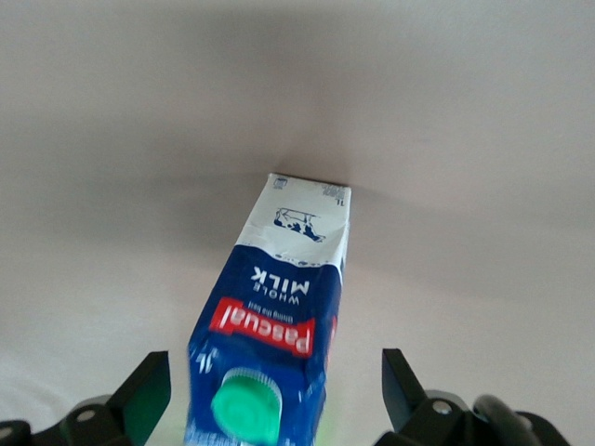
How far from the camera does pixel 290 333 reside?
0.635ft

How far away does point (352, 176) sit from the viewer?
319 millimetres

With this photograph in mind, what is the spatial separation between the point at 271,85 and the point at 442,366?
379 mm

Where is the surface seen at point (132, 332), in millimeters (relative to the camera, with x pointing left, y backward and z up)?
(223, -477, -144)

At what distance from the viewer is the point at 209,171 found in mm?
334

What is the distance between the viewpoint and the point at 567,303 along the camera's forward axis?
0.364 metres

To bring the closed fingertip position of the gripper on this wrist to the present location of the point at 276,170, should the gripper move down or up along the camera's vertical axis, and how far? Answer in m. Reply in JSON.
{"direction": "up", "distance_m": 0.109}

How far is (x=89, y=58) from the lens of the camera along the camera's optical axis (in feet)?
0.956

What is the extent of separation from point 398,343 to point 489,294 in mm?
119

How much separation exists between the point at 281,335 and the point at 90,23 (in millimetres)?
278

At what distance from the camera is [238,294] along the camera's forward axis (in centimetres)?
20.9

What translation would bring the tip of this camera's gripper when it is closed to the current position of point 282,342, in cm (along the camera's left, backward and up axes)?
(-0.2, -2.4, -0.2)

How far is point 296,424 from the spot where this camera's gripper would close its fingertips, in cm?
4.1

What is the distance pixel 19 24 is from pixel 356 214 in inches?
12.55

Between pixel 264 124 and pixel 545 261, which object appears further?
pixel 545 261

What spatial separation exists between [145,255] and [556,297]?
436mm

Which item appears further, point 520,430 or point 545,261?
point 545,261

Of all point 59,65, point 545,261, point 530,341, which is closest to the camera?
point 59,65

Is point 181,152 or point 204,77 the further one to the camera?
point 181,152

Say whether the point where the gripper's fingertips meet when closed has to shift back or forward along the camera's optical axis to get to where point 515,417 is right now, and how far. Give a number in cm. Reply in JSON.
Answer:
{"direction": "back", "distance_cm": 6.7}

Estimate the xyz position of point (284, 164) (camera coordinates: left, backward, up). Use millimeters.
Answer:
(14, -321, 53)

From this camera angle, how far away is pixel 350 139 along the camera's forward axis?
30.2 cm

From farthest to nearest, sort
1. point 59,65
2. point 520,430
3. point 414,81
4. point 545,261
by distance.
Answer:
point 545,261 → point 59,65 → point 414,81 → point 520,430

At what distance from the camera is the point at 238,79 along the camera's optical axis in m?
0.286

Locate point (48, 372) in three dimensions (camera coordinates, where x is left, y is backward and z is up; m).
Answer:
(0.394, -0.560, -0.232)

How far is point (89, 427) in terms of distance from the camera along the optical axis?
98mm
